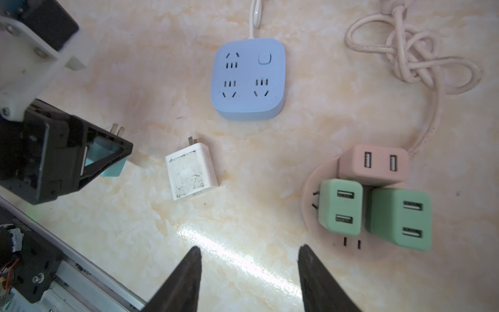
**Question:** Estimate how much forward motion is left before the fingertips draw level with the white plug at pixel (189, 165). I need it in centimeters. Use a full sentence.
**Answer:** The along-axis distance from the fingertips to the white plug at pixel (189, 165) works out to 13.0 cm.

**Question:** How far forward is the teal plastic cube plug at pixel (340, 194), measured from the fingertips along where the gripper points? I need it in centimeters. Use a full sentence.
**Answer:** Depth-wise, along the approach, the teal plastic cube plug at pixel (340, 194) lies in front of the fingers by 5.6 cm.

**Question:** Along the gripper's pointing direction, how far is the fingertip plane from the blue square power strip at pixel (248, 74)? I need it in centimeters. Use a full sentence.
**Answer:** The blue square power strip at pixel (248, 74) lies ahead of the gripper tips, along the gripper axis, by 18.4 cm.

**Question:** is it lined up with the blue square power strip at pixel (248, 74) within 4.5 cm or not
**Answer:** nope

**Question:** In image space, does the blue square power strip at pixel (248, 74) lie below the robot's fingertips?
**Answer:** Nope.

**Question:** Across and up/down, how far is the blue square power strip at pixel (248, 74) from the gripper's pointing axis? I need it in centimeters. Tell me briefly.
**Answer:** Shift 0.1 cm to the left and 7.6 cm up.

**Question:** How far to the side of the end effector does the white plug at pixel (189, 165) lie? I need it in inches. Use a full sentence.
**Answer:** To line the gripper up with the white plug at pixel (189, 165), it needs to move 2.9 in to the left.

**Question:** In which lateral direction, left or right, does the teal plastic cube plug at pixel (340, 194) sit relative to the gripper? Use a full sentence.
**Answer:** Compared with the jaws, the teal plastic cube plug at pixel (340, 194) is off to the right.

